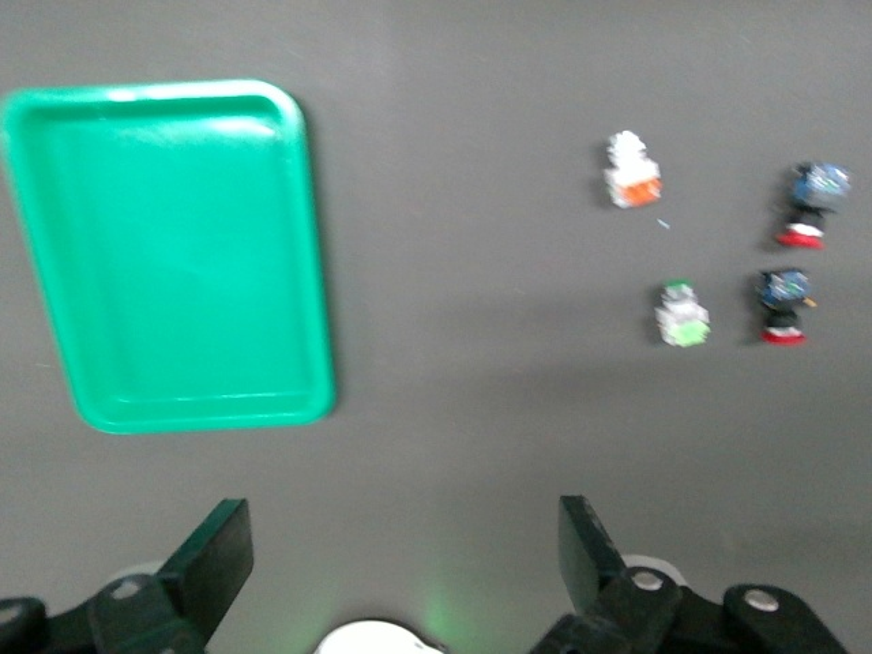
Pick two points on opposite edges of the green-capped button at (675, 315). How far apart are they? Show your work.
Real size ≈ 4.4 cm
Endpoints: (657, 322), (700, 306)
Size in the image = sqrt((700 - 657)^2 + (322 - 306)^2) = 46 px
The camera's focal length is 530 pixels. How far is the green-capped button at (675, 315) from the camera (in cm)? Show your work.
Depth = focal length * real size / size in the image = 530 * 4.4 / 46 = 50.7 cm
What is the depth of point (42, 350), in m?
0.550
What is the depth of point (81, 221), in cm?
51.2
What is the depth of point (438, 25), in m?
0.470
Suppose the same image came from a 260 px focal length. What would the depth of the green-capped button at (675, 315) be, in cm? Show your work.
Depth = focal length * real size / size in the image = 260 * 4.4 / 46 = 24.9 cm
